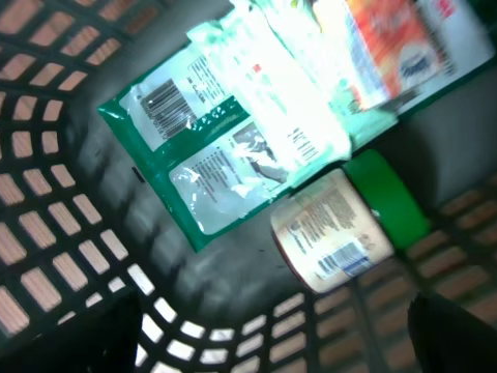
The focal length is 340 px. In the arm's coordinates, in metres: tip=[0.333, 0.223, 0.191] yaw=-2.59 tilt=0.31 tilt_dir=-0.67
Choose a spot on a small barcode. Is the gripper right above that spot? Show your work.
Small barcode: pixel (168, 109)
Going straight down, the gripper lands at: (292, 206)
Offset right in the image ≈ -0.099 m
Offset up in the image ≈ 0.064 m
Image right, in the arm's axes = (cos(yaw), sin(yaw)) = (cos(-2.59), sin(-2.59)) = (-0.852, -0.524)
Image up, in the arm's axes = (-sin(yaw), cos(yaw)) = (0.524, -0.852)
Move = offset right × image right + offset up × image up = -0.099 × (-0.852, -0.524) + 0.064 × (0.524, -0.852) = (0.118, -0.003) m
New position = tip + move = (0.333, 0.223) + (0.118, -0.003) = (0.451, 0.220) m
Distance to move = √(0.118² + (-0.003)²) = 0.118 m
Lined up (within 0.02 m)? 0.118 ≥ 0.02, so no
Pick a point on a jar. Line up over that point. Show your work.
Jar: pixel (351, 219)
Going straight down, the gripper lands at: (292, 206)
Offset right in the image ≈ 0.036 m
Offset up in the image ≈ -0.004 m
Image right, in the arm's axes = (cos(yaw), sin(yaw)) = (cos(-2.59), sin(-2.59)) = (-0.852, -0.524)
Image up, in the arm's axes = (-sin(yaw), cos(yaw)) = (0.524, -0.852)
Move = offset right × image right + offset up × image up = 0.036 × (-0.852, -0.524) + (-0.004) × (0.524, -0.852) = (-0.033, -0.015) m
New position = tip + move = (0.333, 0.223) + (-0.033, -0.015) = (0.300, 0.208) m
Distance to move = √((-0.033)² + (-0.015)²) = 0.036 m
Already lined up (within 0.02 m)? 0.036 ≥ 0.02, so no
